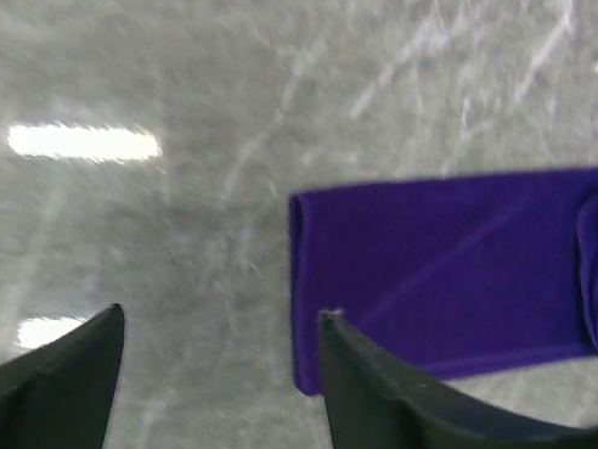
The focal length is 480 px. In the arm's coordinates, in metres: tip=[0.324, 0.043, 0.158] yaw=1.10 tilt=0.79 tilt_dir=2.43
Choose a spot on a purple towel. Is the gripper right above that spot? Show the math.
Purple towel: at (492, 273)
Spot straight below the gripper: (173, 263)
Gap right in the image ≈ 0.230 m
Gap up in the image ≈ -0.010 m
Image right, in the arm's axes = (cos(yaw), sin(yaw)) = (cos(1.10), sin(1.10)) = (0.454, 0.891)
Image up, in the arm's axes = (-sin(yaw), cos(yaw)) = (-0.891, 0.454)
Move = gap right * image right + gap up * image up = 0.230 * (0.454, 0.891) + (-0.010) * (-0.891, 0.454) = (0.113, 0.200) m
Target = tip + move = (0.324, 0.043) + (0.113, 0.200) = (0.437, 0.243) m
Length of the move = sqrt(0.113^2 + 0.200^2) = 0.230 m
Lined up (within 0.02 m)? 0.230 >= 0.02, so no
